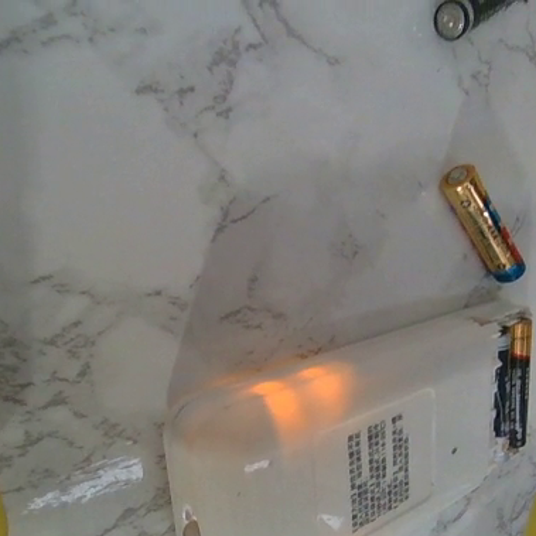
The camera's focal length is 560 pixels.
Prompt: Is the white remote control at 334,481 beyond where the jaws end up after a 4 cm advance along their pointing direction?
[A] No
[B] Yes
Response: A

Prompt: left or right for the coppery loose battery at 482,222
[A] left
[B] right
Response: B

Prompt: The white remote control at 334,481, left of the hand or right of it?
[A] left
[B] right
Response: B

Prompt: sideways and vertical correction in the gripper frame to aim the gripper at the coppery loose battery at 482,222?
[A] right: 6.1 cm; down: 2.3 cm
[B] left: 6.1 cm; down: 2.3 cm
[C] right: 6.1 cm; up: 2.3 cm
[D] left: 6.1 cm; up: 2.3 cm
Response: C

